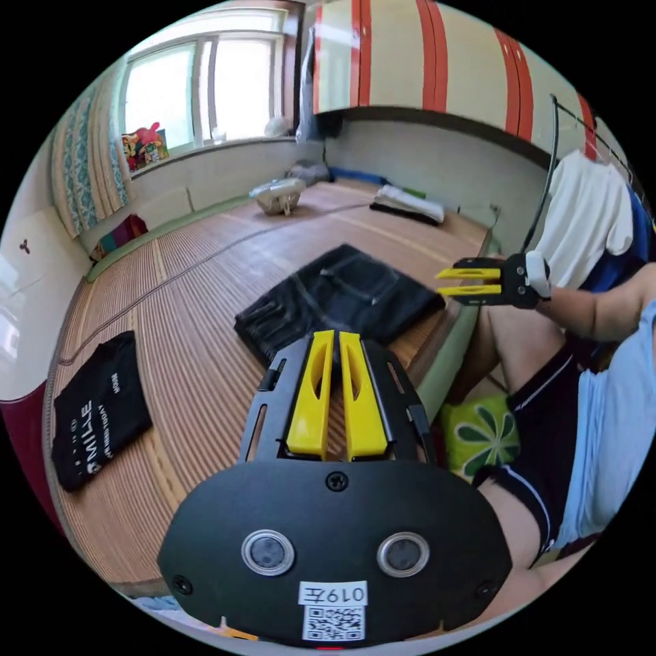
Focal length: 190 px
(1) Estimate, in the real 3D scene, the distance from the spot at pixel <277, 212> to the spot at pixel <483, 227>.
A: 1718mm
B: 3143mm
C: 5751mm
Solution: A: 1718mm
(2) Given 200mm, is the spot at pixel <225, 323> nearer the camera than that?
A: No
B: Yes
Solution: A: No
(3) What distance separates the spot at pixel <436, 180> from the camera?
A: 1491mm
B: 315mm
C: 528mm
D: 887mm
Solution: A: 1491mm
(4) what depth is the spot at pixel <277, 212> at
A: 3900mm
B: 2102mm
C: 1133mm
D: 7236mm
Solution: C: 1133mm
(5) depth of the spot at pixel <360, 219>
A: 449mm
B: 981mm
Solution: B: 981mm
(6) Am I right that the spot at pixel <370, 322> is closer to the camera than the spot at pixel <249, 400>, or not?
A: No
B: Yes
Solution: A: No
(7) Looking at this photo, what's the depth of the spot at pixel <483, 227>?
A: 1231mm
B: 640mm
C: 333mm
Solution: A: 1231mm
